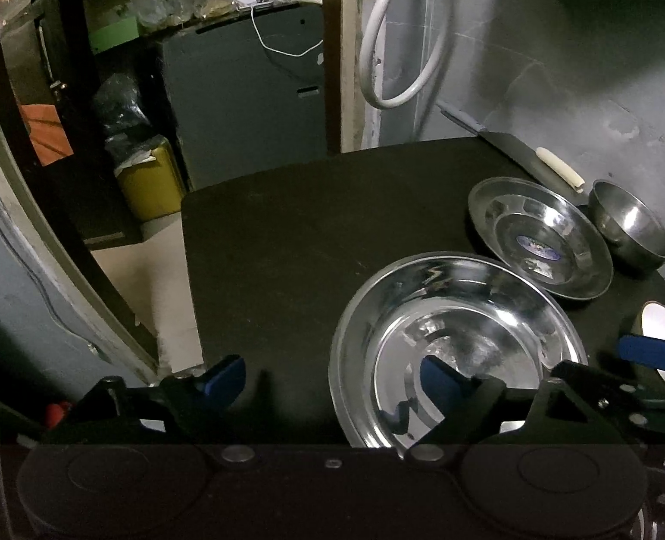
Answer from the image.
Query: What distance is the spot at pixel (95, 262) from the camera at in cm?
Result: 67.8 cm
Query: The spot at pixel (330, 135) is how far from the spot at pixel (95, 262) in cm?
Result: 69.0 cm
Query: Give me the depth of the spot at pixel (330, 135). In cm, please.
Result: 74.0 cm
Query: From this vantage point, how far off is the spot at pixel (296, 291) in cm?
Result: 23.1 cm
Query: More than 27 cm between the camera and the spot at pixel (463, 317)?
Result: no
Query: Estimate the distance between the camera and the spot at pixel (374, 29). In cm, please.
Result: 35.3 cm
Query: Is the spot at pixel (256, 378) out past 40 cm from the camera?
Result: no
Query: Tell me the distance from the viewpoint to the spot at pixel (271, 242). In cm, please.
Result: 26.4 cm
